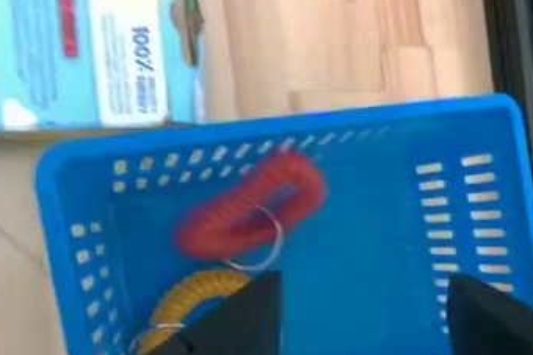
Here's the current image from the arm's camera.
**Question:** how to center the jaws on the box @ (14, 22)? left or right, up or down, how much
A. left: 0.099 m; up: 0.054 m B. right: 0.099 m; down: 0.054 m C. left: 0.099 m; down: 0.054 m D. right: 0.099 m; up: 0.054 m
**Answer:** A.

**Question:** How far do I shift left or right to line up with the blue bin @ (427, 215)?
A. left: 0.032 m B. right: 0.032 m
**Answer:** B.

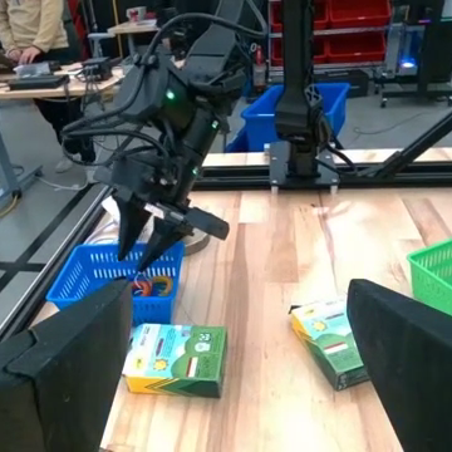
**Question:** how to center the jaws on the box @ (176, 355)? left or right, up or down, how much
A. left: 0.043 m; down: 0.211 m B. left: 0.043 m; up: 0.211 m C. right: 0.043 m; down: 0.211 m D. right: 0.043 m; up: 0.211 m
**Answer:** A.

